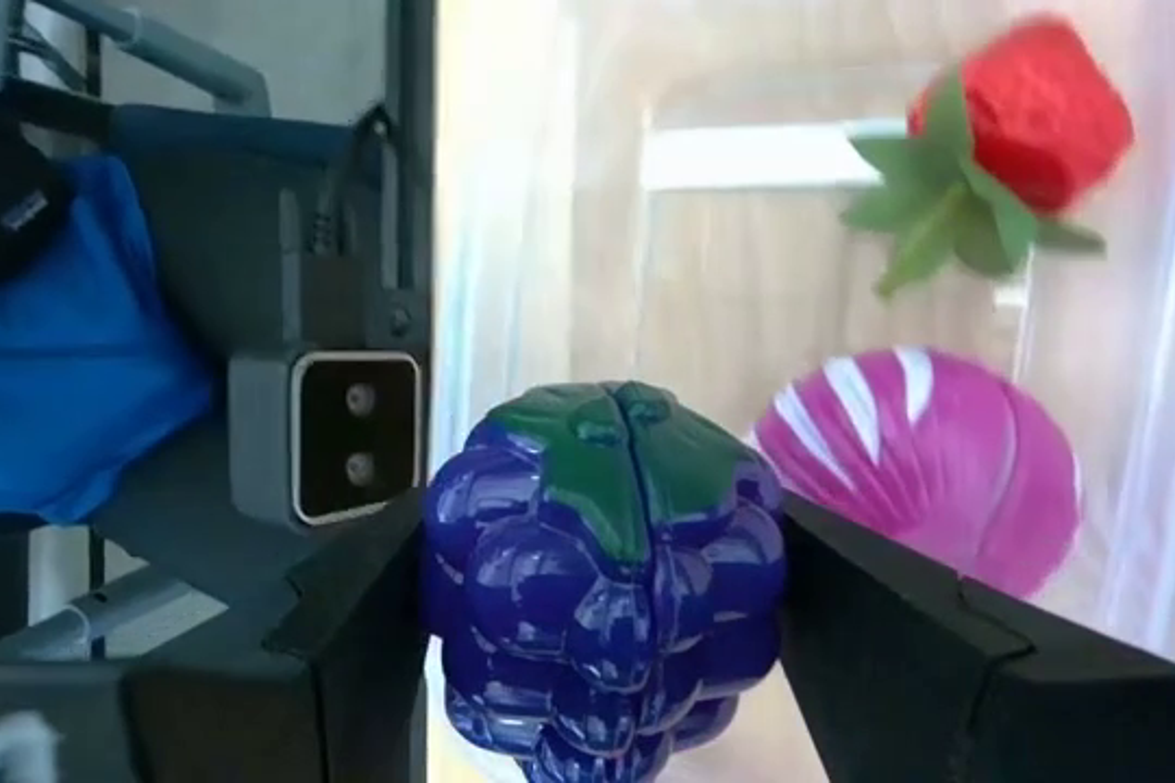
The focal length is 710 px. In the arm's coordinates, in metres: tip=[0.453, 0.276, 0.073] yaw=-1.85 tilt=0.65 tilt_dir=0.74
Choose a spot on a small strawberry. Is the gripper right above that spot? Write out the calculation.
Small strawberry: at (1023, 133)
Going straight down, the gripper lands at: (594, 515)
Error right in the image ≈ 0.055 m
Error up in the image ≈ 0.061 m
Image right, in the arm's axes = (cos(yaw), sin(yaw)) = (cos(-1.85), sin(-1.85)) = (-0.276, -0.961)
Image up, in the arm's axes = (-sin(yaw), cos(yaw)) = (0.961, -0.276)
Move = error right × image right + error up × image up = 0.055 × (-0.276, -0.961) + 0.061 × (0.961, -0.276) = (0.043, -0.070) m
Goal = tip + move = (0.453, 0.276) + (0.043, -0.070) = (0.496, 0.206) m
Distance to move = √(0.043² + (-0.070)²) = 0.082 m
Lined up (within 0.02 m)? 0.082 ≥ 0.02, so no
